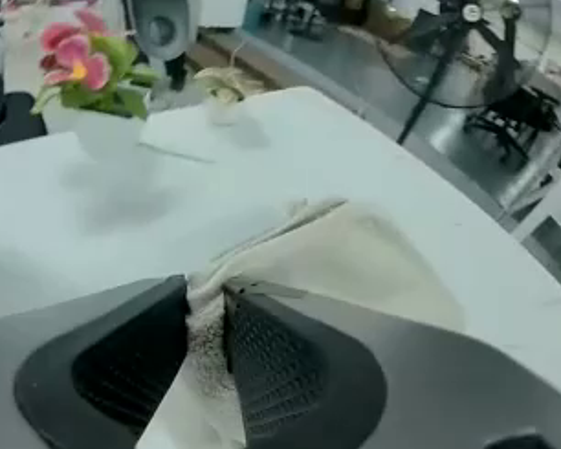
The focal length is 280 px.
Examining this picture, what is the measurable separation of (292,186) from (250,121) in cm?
13.3

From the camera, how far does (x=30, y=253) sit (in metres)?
0.169

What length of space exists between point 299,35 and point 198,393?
11.519ft

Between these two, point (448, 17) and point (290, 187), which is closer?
point (290, 187)

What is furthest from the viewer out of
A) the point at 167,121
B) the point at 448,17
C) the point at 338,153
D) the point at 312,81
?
the point at 312,81

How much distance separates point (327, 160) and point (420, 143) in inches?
63.00

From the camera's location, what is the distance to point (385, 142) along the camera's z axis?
0.488 m

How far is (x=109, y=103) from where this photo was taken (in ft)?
0.622

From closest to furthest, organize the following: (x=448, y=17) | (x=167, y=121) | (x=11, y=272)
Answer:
(x=11, y=272) < (x=167, y=121) < (x=448, y=17)

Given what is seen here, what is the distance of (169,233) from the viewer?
0.234 meters

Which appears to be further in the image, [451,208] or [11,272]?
[451,208]

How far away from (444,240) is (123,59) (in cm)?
41.5

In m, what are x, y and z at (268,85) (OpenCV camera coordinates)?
(-0.055, -1.043, 1.938)

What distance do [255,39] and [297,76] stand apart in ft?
2.447

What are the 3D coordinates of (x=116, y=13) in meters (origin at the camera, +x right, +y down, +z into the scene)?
(-1.331, -1.744, 1.595)

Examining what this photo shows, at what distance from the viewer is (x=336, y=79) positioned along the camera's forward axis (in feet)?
6.668

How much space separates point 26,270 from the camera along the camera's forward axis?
162 mm

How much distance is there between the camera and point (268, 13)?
2.883 metres

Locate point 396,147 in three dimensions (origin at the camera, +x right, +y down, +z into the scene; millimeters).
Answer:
(211, -126, 484)

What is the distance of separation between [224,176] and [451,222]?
1.062 ft

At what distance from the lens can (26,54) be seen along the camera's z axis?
1.364 m

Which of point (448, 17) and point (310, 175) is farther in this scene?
point (448, 17)

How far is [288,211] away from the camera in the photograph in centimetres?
30.1
